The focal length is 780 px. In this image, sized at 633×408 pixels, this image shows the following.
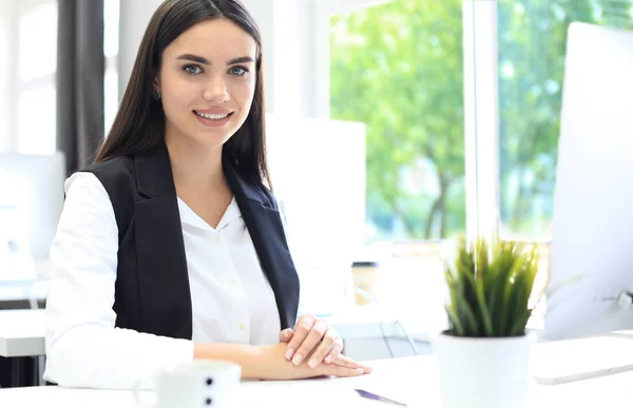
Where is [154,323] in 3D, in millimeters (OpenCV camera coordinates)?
(-320, 235, 1537)

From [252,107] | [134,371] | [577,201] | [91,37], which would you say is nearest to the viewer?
[134,371]

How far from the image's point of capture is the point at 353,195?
7.43 feet

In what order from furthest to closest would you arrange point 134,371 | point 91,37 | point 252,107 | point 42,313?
point 91,37 → point 42,313 → point 252,107 → point 134,371

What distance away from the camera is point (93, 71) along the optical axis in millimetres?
4293

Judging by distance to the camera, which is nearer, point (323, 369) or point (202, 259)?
point (323, 369)

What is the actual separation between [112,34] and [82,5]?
214mm

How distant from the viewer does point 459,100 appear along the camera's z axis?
11633mm

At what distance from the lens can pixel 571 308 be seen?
151 cm

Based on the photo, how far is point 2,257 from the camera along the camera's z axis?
8.32ft

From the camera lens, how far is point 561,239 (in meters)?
1.46

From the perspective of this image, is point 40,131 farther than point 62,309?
Yes

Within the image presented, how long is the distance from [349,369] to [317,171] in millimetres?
998

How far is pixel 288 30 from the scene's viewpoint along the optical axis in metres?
3.61

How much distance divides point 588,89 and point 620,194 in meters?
0.21

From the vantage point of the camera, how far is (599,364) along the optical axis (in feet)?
4.36

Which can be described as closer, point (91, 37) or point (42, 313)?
point (42, 313)

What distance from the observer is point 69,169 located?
4.36m

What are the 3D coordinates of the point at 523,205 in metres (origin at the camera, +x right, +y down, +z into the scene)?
(0.90, 0.00, 3.38)

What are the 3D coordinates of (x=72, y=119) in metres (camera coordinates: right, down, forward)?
(-1.37, -0.47, 4.36)

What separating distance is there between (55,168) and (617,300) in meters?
1.85

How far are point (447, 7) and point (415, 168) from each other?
255 centimetres

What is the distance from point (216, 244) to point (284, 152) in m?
0.53
